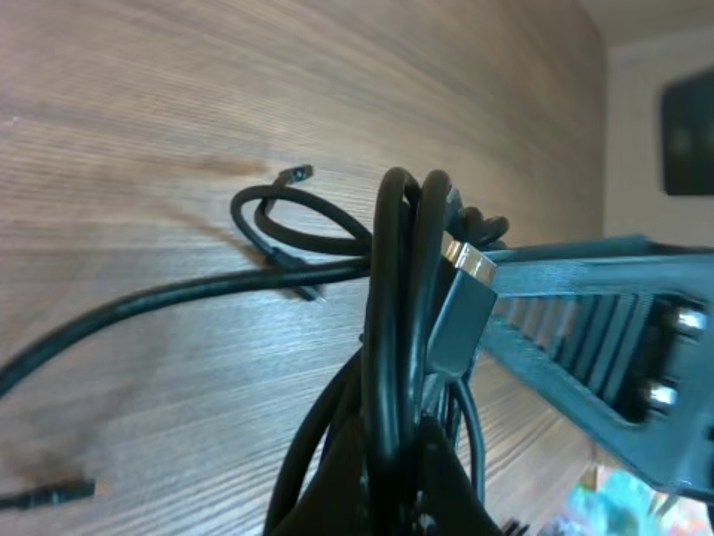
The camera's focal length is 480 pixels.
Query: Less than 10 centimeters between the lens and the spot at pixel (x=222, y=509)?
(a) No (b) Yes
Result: (a) No
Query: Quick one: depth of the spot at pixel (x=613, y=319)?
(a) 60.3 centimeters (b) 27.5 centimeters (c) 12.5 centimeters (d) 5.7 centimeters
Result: (c) 12.5 centimeters
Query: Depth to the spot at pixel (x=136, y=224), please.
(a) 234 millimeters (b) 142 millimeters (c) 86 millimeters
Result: (a) 234 millimeters
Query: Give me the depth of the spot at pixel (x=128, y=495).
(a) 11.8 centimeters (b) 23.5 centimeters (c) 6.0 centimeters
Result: (b) 23.5 centimeters
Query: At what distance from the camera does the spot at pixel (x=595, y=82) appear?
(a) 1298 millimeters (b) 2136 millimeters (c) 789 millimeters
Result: (c) 789 millimeters
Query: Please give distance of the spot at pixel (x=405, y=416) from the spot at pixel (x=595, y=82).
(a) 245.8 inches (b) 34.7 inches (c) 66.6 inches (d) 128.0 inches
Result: (b) 34.7 inches
